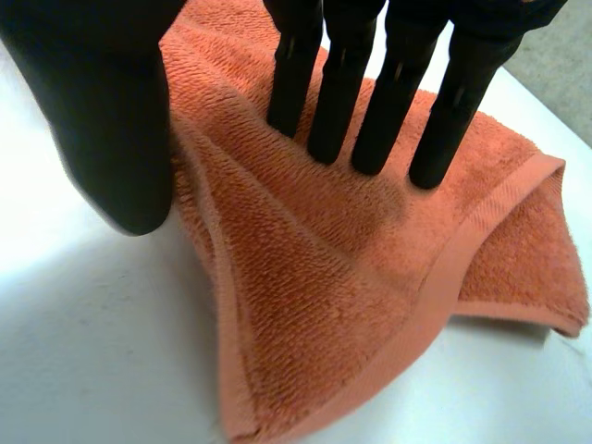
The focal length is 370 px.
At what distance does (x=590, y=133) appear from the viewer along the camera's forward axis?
467mm

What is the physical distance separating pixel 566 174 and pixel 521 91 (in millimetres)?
166

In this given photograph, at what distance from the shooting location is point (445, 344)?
15.8 cm

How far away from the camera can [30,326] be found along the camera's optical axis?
4.06 inches

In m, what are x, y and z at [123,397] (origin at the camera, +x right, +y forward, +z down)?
(-0.048, 0.103, 0.051)

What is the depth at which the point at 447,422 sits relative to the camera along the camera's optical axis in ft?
0.454

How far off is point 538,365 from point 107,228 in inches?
8.07

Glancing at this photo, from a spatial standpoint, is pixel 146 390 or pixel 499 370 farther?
pixel 499 370

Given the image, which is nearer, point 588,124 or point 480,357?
point 480,357

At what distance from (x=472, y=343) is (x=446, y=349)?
18mm

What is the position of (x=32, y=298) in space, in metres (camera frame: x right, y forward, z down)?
(-0.077, 0.106, 0.023)

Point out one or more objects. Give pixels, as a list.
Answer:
- towel (351, 277)

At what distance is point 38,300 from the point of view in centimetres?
10.7

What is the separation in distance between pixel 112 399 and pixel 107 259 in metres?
0.043

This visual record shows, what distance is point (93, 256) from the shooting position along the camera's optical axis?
0.388 ft

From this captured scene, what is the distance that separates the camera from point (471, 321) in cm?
17.3

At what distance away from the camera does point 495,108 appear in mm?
397

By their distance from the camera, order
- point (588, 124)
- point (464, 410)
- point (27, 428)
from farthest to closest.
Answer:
point (588, 124), point (464, 410), point (27, 428)
